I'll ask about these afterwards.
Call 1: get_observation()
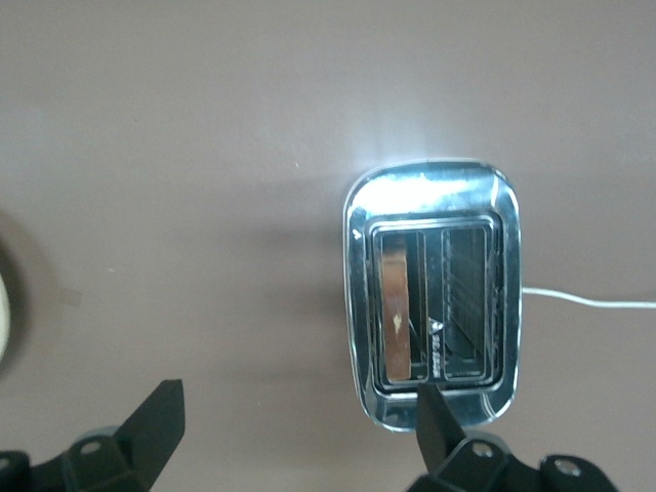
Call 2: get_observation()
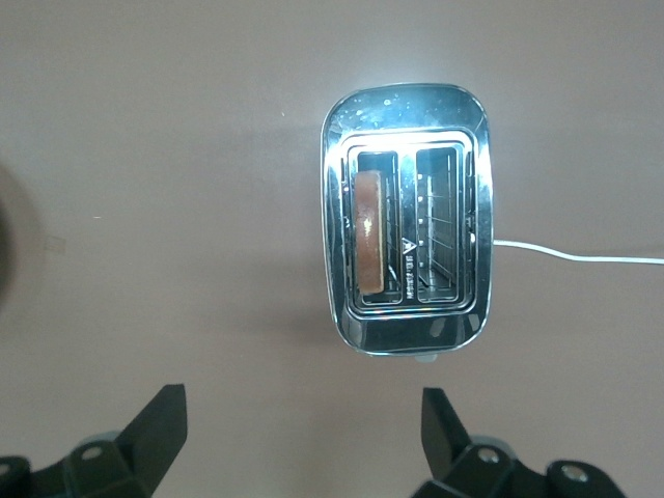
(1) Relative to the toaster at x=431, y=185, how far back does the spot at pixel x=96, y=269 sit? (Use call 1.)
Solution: The spot at pixel x=96, y=269 is farther from the camera than the toaster at x=431, y=185 by 20.8 cm.
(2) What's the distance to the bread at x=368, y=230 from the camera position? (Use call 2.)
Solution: From where the picture was taken, the bread at x=368, y=230 is about 32.7 cm away.
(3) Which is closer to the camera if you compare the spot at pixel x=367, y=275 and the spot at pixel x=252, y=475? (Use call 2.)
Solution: Depth-wise, of the spot at pixel x=367, y=275 and the spot at pixel x=252, y=475, the nearer is the spot at pixel x=367, y=275.
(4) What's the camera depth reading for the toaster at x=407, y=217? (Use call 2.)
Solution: Relative to the camera, the toaster at x=407, y=217 sits at a depth of 36.2 cm.
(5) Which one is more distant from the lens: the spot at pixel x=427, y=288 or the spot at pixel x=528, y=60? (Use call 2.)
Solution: Between the spot at pixel x=427, y=288 and the spot at pixel x=528, y=60, the greater distance from the camera belongs to the spot at pixel x=528, y=60.
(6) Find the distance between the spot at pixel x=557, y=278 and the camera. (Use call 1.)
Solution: The spot at pixel x=557, y=278 lies at roughly 53.0 cm from the camera.
